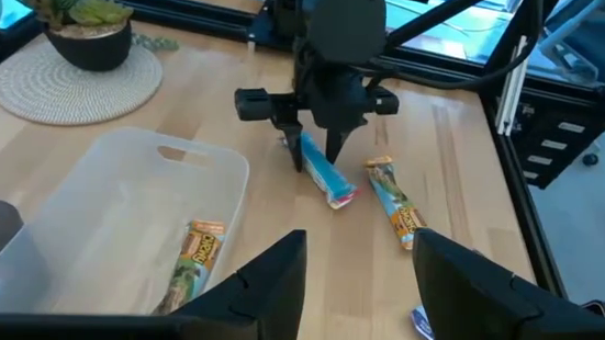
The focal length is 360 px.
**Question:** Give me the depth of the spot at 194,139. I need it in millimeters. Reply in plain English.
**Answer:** The distance between the lens and the spot at 194,139 is 455 mm.

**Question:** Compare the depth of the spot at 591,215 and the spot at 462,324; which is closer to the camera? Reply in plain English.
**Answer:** Looking at the spot at 591,215 and the spot at 462,324, what sits nearer the lens is the spot at 462,324.

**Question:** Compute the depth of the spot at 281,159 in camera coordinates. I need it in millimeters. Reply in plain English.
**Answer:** Relative to the camera, the spot at 281,159 sits at a depth of 454 mm.

